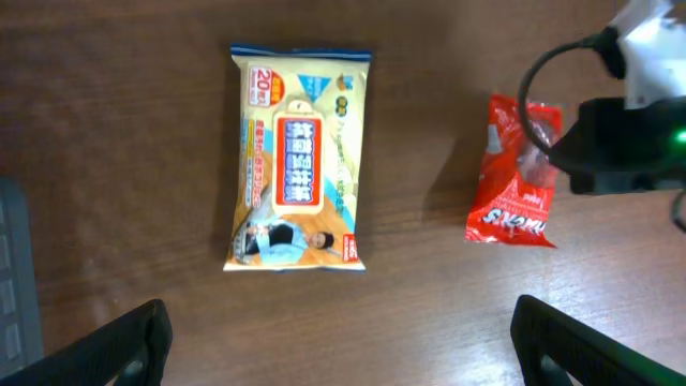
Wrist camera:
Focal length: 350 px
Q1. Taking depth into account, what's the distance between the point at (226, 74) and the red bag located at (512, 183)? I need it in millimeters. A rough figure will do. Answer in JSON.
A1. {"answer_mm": 311}

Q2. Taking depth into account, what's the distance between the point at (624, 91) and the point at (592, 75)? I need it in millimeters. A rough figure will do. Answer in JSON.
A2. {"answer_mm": 47}

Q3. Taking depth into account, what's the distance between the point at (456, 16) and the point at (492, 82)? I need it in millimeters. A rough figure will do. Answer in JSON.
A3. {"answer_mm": 84}

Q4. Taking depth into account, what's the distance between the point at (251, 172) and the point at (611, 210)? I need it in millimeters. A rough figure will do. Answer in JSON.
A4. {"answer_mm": 420}

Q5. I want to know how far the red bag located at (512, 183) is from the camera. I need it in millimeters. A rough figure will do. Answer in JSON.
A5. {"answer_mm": 346}

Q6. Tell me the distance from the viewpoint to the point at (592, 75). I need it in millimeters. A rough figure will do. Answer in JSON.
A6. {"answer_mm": 413}

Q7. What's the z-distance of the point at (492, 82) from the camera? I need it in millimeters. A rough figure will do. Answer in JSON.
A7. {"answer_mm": 395}

